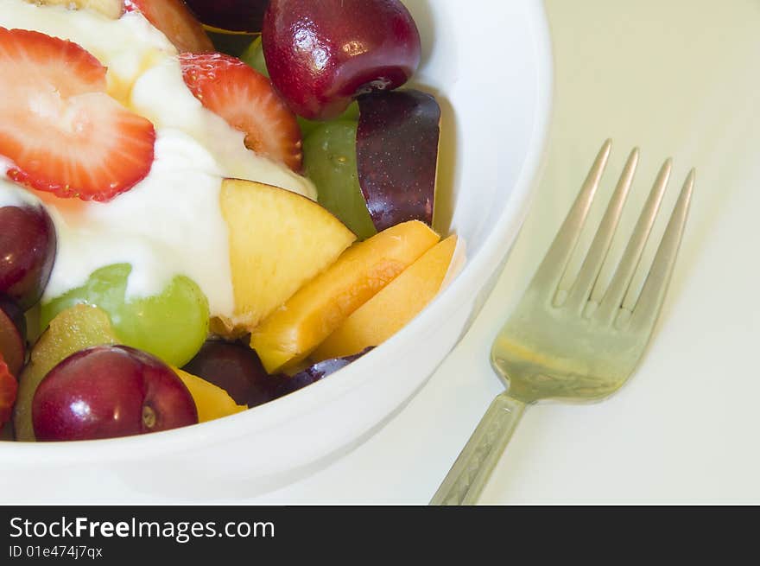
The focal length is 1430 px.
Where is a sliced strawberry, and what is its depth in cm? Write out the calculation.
Location: (245, 104)
Opposite edges: (182, 54), (302, 157)
Size in the image = √((302 − 182)² + (157 − 54)²) = 158 px
True size ≈ 2.7 cm
Depth = focal length × true size ÷ size in the image = 1430 × 2.7 ÷ 158 = 24.4 cm
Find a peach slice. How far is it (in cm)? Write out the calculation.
Location: (338, 293)
Opposite edges: (259, 357), (425, 225)
Size in the image = √((425 − 259)² + (357 − 225)²) = 212 px
True size ≈ 3.4 cm
Depth = focal length × true size ÷ size in the image = 1430 × 3.4 ÷ 212 = 22.9 cm
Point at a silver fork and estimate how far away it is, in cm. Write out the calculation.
Location: (573, 324)
Opposite edges: (456, 503), (671, 163)
Size in the image = √((671 − 456)² + (503 − 163)²) = 402 px
True size ≈ 7.1 cm
Depth = focal length × true size ÷ size in the image = 1430 × 7.1 ÷ 402 = 25.3 cm
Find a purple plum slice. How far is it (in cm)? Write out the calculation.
Location: (398, 155)
Opposite edges: (398, 92), (398, 223)
Size in the image = 223 − 92 = 131 px
True size ≈ 2.2 cm
Depth = focal length × true size ÷ size in the image = 1430 × 2.2 ÷ 131 = 24.0 cm
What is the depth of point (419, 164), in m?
0.24
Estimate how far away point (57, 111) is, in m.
0.23
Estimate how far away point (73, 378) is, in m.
0.20
